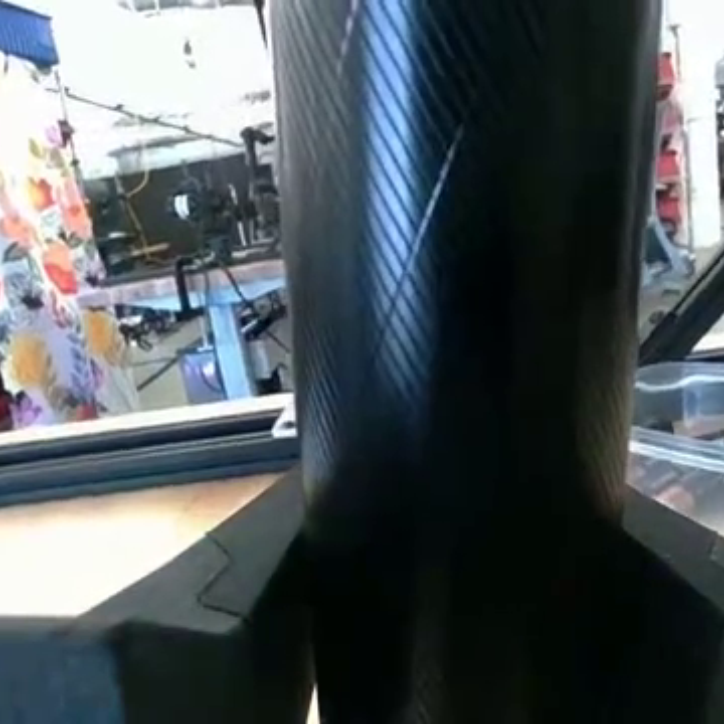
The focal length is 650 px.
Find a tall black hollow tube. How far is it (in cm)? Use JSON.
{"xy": [469, 103], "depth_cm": 5.5}
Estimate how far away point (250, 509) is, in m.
0.08
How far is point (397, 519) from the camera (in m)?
0.07
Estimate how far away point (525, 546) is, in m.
0.07
